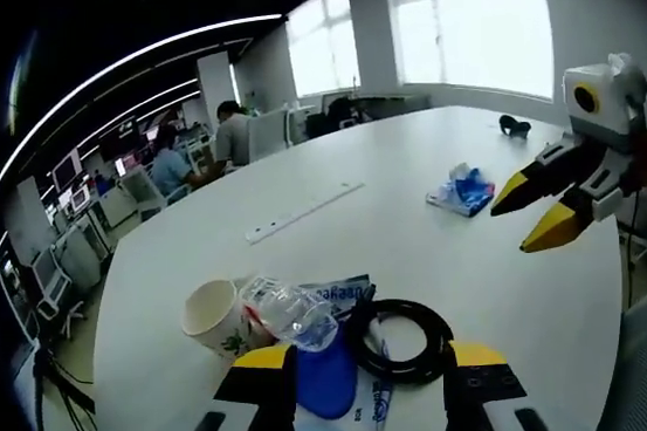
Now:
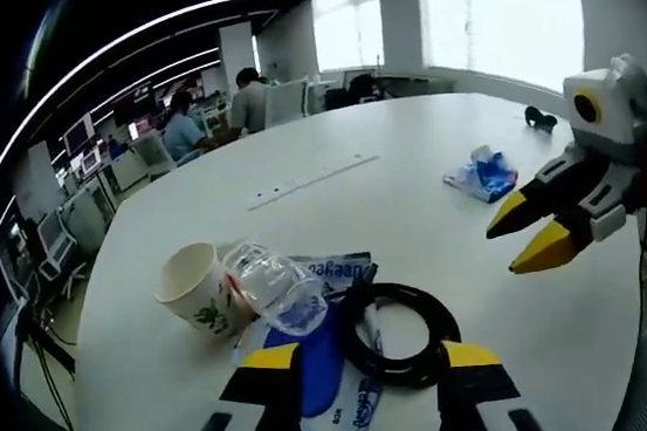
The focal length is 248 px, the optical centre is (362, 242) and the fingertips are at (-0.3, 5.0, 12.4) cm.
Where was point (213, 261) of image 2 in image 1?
[234, 296]
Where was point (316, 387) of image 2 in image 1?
[336, 391]
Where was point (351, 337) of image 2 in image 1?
[361, 348]
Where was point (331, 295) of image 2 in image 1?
[339, 315]
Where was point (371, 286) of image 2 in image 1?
[372, 303]
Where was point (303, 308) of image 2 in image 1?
[317, 328]
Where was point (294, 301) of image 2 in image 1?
[310, 323]
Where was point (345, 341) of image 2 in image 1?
[356, 351]
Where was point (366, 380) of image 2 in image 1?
[378, 381]
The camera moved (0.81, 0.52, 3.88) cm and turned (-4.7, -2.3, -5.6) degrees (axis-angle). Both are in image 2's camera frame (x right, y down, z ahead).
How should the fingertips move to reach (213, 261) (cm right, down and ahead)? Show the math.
Match in image 1: (234, 296)
Lens distortion: too large to triangulate
Estimated depth ≈ 18.3 cm
Right of the camera ≈ -12.7 cm
Down from the camera ≈ 1.7 cm
Offset = (right, down, depth) - fingertips = (-12.7, 1.7, 18.3) - (-0.3, 5.0, 12.4) = (-12.4, -3.3, 5.9) cm
Would the fingertips close on that exact spot? no
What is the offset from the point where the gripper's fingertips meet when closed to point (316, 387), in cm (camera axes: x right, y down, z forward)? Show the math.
Match in image 1: (336, 391)
Lens distortion: too large to triangulate
Estimated depth ≈ 16.6 cm
Right of the camera ≈ -3.6 cm
Down from the camera ≈ 11.2 cm
Offset = (right, down, depth) - fingertips = (-3.6, 11.2, 16.6) - (-0.3, 5.0, 12.4) = (-3.3, 6.2, 4.2) cm
Would the fingertips close on that exact spot? no
